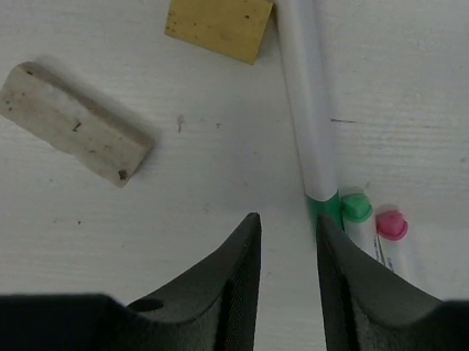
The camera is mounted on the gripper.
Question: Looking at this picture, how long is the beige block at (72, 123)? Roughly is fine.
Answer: approximately 5cm

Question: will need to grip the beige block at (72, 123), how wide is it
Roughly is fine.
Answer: approximately 2cm

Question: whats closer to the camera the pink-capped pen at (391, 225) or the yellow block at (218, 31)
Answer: the yellow block

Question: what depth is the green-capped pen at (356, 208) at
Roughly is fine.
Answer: approximately 17cm

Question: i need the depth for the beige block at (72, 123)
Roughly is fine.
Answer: approximately 16cm

